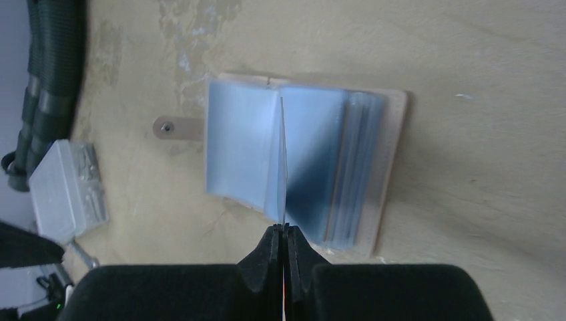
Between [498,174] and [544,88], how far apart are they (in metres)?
0.042

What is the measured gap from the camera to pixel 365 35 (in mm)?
175

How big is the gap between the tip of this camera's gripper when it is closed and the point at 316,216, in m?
0.037

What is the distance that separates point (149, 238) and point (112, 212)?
10.9cm

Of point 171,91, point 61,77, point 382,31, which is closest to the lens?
point 382,31

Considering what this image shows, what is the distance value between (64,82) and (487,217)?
546 millimetres

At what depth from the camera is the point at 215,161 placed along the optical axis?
0.827ft

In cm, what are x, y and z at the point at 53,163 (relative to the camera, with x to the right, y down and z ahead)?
(-36.0, -0.2, 43.9)

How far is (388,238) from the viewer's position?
177mm

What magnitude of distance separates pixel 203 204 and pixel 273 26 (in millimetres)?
175

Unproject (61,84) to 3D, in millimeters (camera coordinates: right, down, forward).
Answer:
(-342, -121, 432)

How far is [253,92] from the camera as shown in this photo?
0.217 meters

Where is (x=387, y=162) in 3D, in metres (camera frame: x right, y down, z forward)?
(0.059, -0.001, 0.174)

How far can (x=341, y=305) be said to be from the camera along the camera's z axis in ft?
0.102

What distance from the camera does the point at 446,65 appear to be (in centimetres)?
15.0

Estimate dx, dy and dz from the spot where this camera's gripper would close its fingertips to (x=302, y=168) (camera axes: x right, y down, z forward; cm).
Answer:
(1.1, -2.3, 3.7)

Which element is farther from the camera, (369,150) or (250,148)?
(250,148)

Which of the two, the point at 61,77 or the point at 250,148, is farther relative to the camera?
the point at 61,77

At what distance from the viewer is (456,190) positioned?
153mm

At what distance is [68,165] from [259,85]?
36.3cm

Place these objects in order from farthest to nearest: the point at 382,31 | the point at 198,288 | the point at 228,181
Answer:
the point at 228,181
the point at 382,31
the point at 198,288

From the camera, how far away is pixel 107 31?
381mm

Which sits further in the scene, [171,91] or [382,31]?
[171,91]

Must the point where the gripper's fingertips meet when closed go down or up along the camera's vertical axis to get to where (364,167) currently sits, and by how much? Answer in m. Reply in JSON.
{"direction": "up", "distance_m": 0.024}

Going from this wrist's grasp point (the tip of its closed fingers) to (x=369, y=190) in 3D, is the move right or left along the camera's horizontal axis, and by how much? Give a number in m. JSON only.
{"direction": "right", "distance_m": 0.053}

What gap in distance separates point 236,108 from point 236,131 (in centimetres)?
1.8

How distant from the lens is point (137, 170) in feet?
1.191
